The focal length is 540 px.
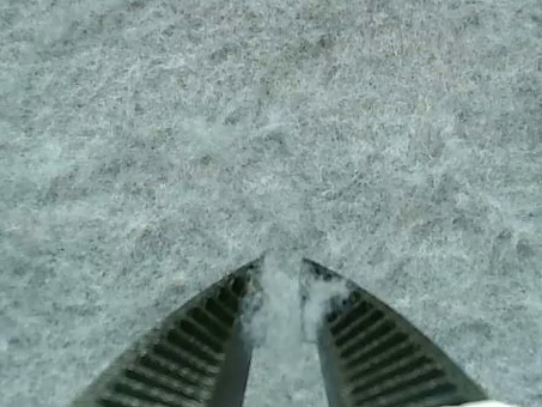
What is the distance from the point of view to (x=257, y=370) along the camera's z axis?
0.155m

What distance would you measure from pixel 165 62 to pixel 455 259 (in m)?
0.114

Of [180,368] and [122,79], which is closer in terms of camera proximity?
[180,368]

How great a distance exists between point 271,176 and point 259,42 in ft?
0.162

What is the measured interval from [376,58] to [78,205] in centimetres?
11.0

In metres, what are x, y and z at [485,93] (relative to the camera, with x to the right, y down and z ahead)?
(0.074, -0.038, 0.182)

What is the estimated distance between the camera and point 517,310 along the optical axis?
161mm

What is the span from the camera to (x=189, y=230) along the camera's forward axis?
16.7cm

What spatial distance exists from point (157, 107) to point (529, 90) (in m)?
0.127

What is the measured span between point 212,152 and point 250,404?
0.251ft

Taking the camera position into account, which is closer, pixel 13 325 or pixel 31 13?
pixel 13 325

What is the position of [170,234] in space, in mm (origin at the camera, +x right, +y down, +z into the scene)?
(-30, 9, 166)

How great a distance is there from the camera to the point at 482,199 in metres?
0.171

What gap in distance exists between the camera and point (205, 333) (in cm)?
11.0

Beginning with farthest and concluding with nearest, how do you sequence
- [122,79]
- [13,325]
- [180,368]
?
1. [122,79]
2. [13,325]
3. [180,368]

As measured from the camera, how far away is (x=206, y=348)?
104mm

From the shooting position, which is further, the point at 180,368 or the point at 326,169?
the point at 326,169

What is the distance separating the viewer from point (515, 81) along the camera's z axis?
7.24 inches

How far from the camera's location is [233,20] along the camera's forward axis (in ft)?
0.620

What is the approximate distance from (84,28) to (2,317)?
0.097 m

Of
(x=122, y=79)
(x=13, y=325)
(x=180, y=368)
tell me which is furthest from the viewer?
(x=122, y=79)

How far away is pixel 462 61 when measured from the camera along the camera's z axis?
0.610 ft

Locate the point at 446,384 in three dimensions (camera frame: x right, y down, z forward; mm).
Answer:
(29, 30, 88)
